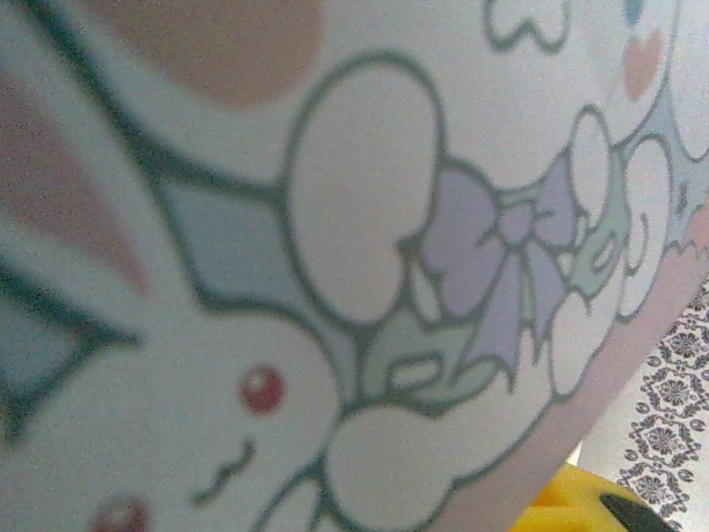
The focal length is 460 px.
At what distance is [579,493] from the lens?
2.44 inches

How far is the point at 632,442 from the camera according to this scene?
0.556 metres

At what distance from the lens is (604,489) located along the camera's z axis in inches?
2.39

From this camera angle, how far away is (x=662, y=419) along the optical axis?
1.791 feet

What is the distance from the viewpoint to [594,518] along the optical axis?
5.5cm

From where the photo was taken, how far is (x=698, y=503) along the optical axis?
0.508m
